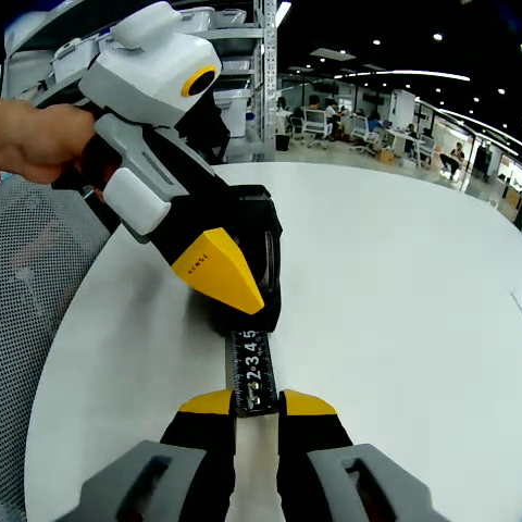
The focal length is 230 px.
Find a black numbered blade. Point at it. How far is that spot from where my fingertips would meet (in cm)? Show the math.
Where the fingertips would meet: pixel (265, 382), depth: about 12.5 cm
Black numbered blade: pixel (253, 364), depth: about 12.3 cm
Ahead = object depth - fingertip depth = 12.3 - 12.5 = -0.2 cm
Right of the fingertips: about -0.7 cm
Down from the fingertips: about -1.3 cm
Total distance = sqrt(ahead^2 + right^2 + down^2) = sqrt((-0.2)^2 + (-0.7)^2 + (-1.3)^2) = 1.5 cm
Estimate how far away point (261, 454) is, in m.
0.103
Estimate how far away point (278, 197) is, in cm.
33.4
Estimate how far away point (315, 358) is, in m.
0.149
